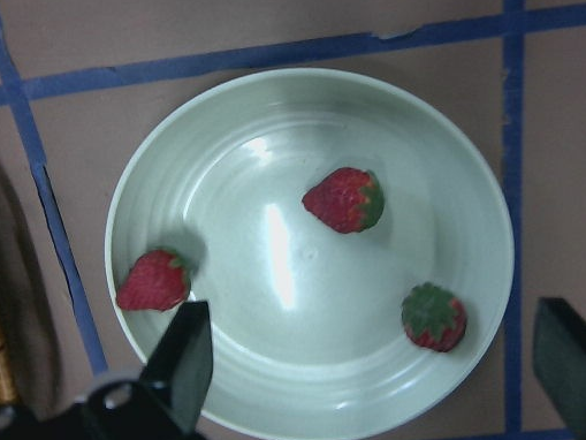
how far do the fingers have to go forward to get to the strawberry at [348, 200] The along-axis distance from the fingertips to the strawberry at [348, 200] works out to 0.090 m.
